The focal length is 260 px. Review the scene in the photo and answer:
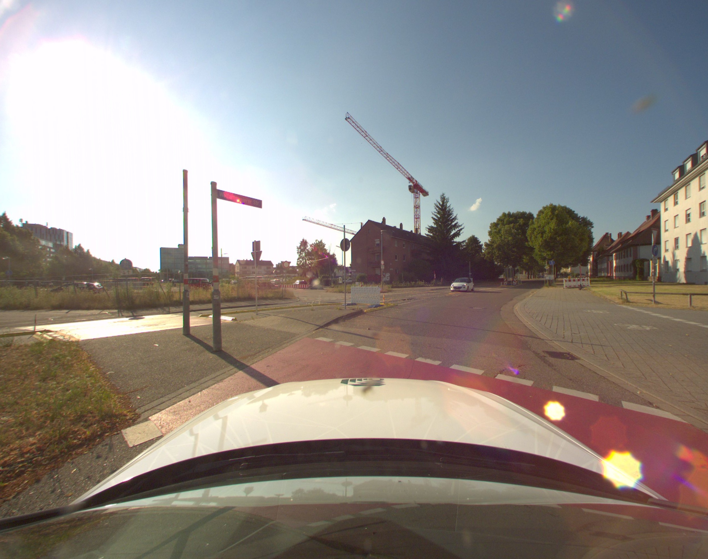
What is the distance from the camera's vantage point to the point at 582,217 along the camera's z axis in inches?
2247

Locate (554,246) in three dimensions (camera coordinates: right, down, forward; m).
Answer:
(25.91, -4.12, 35.06)

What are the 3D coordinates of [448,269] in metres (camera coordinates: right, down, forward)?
(17.83, -1.57, 52.59)

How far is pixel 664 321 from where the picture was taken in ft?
27.6

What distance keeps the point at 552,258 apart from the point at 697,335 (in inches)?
1329

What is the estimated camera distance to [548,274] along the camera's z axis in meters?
34.9

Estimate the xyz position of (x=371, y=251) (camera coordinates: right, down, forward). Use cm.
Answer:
(246, -511, 5170)

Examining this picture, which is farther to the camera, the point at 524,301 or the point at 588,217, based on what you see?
the point at 588,217

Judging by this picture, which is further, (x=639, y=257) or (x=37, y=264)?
(x=37, y=264)

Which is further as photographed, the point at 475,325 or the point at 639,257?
the point at 639,257

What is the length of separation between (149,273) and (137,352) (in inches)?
514

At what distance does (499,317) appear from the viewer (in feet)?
32.7

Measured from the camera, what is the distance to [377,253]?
171ft

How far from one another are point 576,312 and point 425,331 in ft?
26.0

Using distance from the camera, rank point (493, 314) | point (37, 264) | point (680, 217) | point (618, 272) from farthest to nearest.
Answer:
point (618, 272)
point (37, 264)
point (680, 217)
point (493, 314)

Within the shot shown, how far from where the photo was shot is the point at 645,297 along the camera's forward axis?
1545 centimetres

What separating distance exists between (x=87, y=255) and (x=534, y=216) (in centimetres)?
12629

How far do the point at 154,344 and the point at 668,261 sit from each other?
5471 centimetres

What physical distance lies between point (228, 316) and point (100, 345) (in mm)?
4606

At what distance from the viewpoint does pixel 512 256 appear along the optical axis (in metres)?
57.4

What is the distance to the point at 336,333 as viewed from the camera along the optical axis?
7145mm

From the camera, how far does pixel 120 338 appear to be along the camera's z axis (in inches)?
270

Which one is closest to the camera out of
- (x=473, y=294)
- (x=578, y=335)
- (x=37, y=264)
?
(x=578, y=335)
